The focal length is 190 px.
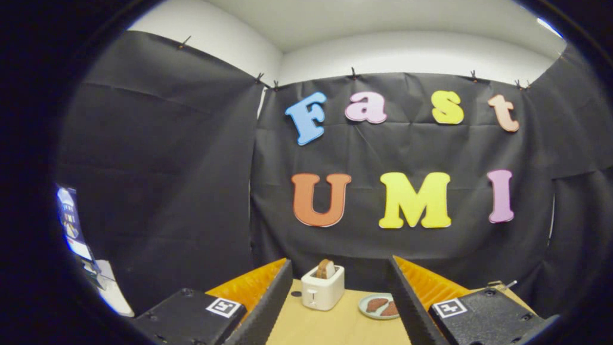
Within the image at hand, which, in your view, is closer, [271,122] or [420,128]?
[420,128]

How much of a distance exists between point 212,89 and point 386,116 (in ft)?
3.171

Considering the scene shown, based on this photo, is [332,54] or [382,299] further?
[332,54]

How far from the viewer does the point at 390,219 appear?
2.539 ft

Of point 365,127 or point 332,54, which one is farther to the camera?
point 332,54

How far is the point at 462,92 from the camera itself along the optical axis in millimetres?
720

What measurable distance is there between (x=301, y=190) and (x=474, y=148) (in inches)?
36.29

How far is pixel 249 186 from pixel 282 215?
27.8 cm

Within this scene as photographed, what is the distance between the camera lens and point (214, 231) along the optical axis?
84.7 centimetres

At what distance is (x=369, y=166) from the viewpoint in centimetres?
87.4

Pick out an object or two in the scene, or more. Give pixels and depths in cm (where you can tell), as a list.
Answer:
- white toaster [322,287]: 54.2 cm
- wooden table [334,327]
- plate [370,313]: 48.9 cm

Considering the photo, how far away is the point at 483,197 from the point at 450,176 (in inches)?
8.39

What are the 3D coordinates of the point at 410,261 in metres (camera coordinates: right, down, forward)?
(0.451, 0.460, 0.680)

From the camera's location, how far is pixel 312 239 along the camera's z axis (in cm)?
89.8

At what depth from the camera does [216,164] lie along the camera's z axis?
3.013ft

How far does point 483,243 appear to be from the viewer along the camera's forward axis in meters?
0.531

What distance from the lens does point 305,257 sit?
89.0cm

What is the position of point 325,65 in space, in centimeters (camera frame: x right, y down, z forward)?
(12.5, -109.6, 146.1)
